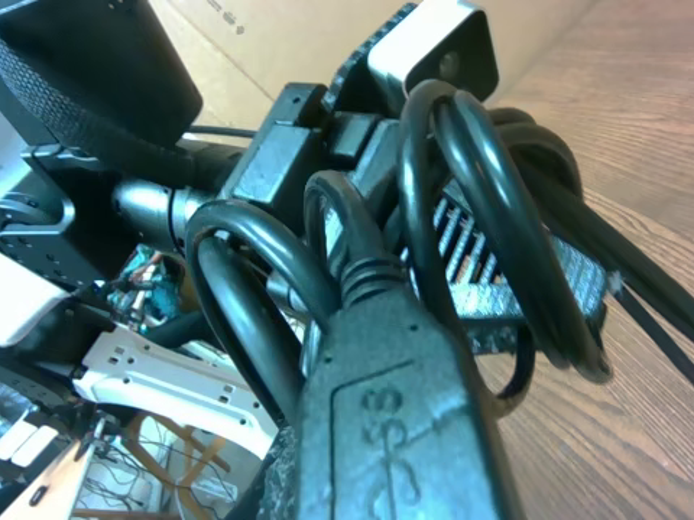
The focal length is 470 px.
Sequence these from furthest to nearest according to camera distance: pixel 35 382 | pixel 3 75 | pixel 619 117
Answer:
1. pixel 619 117
2. pixel 35 382
3. pixel 3 75

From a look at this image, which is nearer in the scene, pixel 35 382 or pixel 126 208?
pixel 126 208

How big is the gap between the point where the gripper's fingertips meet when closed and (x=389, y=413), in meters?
0.034

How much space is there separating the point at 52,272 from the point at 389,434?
22.2cm

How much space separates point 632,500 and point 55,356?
48.2cm

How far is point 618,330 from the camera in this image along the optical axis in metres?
0.441

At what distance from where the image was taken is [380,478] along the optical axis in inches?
2.27

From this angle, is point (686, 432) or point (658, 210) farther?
point (658, 210)

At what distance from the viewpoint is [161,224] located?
196 mm

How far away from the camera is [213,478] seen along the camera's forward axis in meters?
2.238

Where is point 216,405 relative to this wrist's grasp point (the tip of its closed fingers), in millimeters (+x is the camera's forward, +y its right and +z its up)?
(327, -119, -95)

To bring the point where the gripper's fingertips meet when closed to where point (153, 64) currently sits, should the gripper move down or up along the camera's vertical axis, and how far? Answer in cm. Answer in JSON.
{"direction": "up", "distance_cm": 10.4}

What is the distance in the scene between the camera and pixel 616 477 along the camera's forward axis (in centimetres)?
36.9

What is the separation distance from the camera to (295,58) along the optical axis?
0.876 metres

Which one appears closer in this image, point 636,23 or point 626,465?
point 626,465

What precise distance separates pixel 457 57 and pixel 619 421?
360 mm

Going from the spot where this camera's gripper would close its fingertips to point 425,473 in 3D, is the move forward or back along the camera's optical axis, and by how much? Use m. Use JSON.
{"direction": "back", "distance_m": 0.038}

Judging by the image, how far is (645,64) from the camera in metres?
0.654

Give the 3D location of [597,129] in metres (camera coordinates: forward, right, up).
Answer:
(0.643, 0.352, 0.184)

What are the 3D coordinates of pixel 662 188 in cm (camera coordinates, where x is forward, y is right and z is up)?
(50.3, 34.9, 7.9)

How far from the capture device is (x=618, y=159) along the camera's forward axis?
0.579m

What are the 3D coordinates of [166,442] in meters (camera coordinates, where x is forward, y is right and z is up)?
(2.397, -0.910, -0.927)

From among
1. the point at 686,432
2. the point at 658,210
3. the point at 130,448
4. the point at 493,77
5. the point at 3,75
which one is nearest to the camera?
the point at 3,75

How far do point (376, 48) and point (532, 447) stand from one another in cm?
39.9

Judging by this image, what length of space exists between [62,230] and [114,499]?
3.201m

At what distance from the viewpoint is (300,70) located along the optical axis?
88.5 centimetres

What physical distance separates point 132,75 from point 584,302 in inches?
6.35
